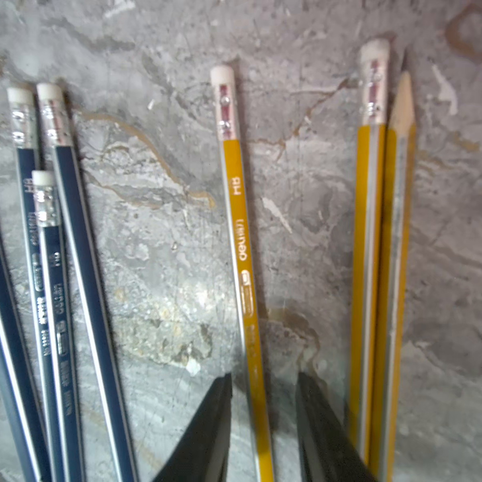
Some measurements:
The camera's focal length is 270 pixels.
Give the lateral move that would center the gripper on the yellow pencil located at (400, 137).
right by 36 millimetres
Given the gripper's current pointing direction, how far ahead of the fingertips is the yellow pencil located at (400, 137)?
15 millimetres
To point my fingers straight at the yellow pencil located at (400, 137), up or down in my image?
up
